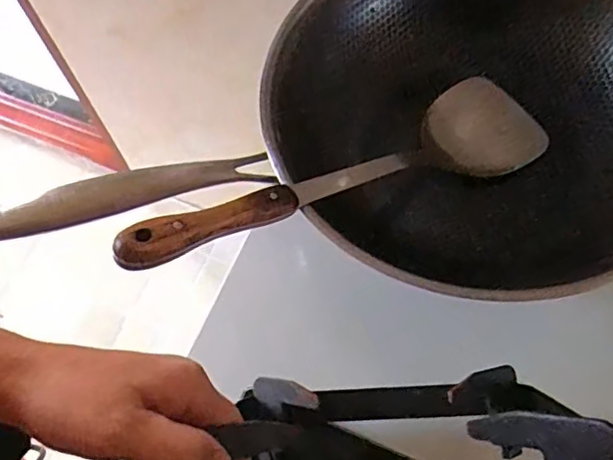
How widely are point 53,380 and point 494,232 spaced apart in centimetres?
37.5

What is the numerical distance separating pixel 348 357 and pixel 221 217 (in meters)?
0.356

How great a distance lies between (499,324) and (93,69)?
2.759ft

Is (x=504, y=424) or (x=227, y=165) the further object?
(x=227, y=165)

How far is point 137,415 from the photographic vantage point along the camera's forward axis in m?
0.260

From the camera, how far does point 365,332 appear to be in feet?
2.190

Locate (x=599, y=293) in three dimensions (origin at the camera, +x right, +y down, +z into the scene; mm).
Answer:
(293, 63, 583)

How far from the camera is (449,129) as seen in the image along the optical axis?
1.667 ft

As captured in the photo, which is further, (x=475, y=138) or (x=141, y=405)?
(x=475, y=138)

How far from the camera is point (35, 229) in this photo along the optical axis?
385 millimetres

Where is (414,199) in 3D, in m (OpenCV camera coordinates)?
(0.093, -0.026, 0.505)

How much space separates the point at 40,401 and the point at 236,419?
93 mm

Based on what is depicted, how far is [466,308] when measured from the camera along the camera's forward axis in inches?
25.21

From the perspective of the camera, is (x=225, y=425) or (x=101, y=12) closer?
(x=225, y=425)

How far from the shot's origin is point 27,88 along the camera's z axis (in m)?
1.629

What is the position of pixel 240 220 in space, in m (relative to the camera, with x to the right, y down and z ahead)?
(-0.042, -0.006, 0.375)

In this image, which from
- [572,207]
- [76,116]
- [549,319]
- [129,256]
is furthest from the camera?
[76,116]

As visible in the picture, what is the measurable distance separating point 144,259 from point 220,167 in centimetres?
10.5

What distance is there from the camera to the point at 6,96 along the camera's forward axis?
1.606m

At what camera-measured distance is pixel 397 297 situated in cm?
65.7

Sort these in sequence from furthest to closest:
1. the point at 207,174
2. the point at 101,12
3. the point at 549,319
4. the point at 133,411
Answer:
1. the point at 101,12
2. the point at 549,319
3. the point at 207,174
4. the point at 133,411

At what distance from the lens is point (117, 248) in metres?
0.336

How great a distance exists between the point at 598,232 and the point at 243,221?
1.011 feet
